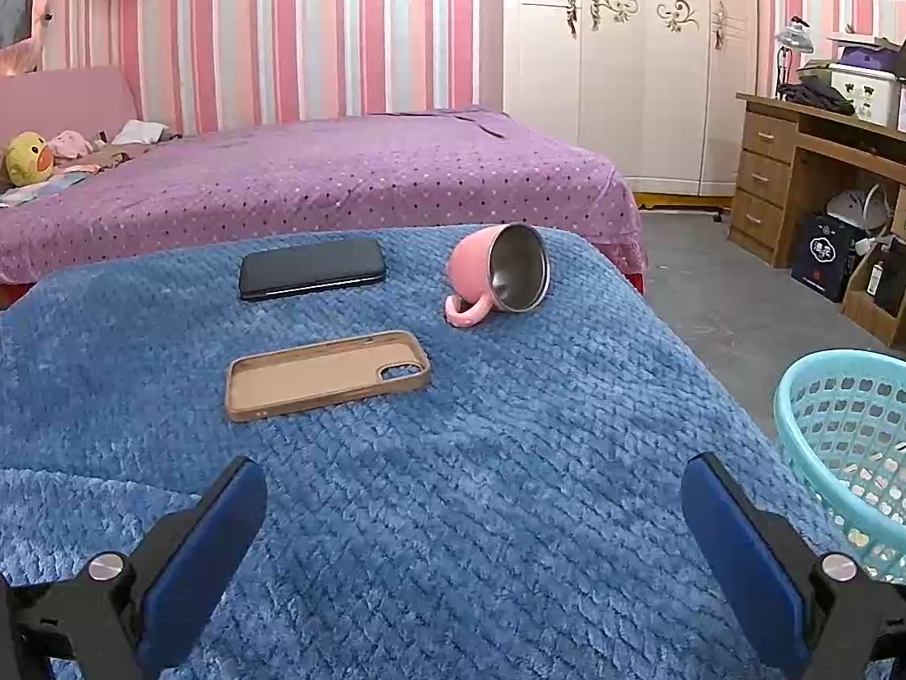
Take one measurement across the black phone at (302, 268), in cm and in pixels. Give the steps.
True size ≈ 15.5 cm
Edge pixels: (238, 279), (385, 256)
Apparent size = sqrt((385 - 238)^2 + (279 - 256)^2) = 149 px
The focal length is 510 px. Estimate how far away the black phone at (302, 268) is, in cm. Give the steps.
Distance from the camera = focal length * true size / apparent size = 510 * 15.5 / 149 = 53.1 cm
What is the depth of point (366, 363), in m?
0.378
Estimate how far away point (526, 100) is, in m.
2.354
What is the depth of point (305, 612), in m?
0.194
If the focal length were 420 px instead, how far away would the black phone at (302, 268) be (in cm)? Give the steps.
Distance from the camera = focal length * true size / apparent size = 420 * 15.5 / 149 = 43.7 cm
